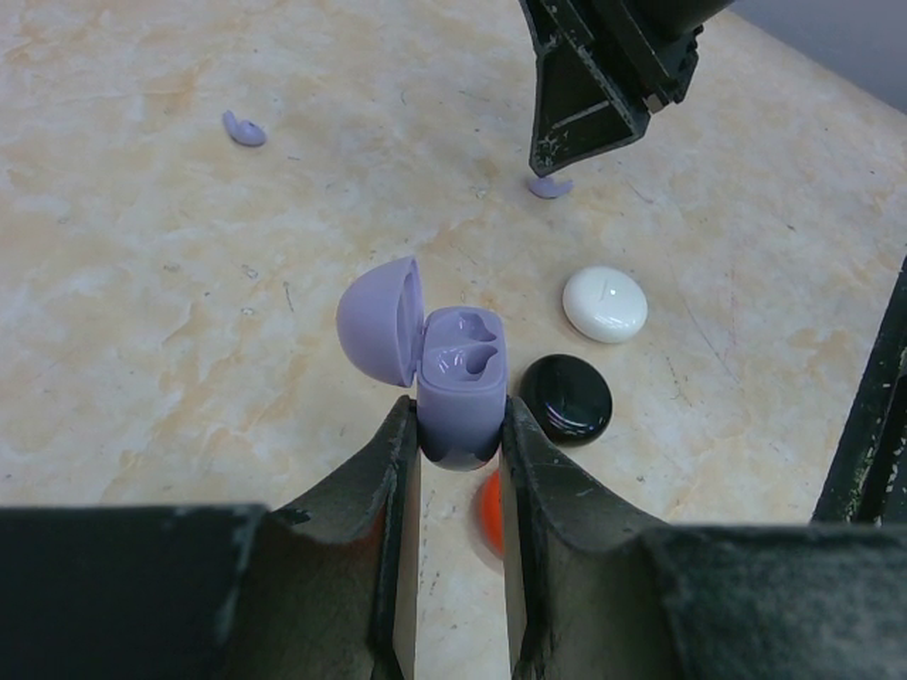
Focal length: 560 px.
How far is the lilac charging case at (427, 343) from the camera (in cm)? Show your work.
Real size ≈ 4.6 cm
Edges: (370, 271), (499, 432)
Size in pixels = √((499 − 370)² + (432 − 271)²) = 206 px
Depth = focal length × real size ÷ size in pixels = 560 × 4.6 ÷ 206 = 12.5 cm
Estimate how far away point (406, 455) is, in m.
0.106
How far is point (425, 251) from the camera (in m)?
0.327
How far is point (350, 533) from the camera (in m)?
0.064
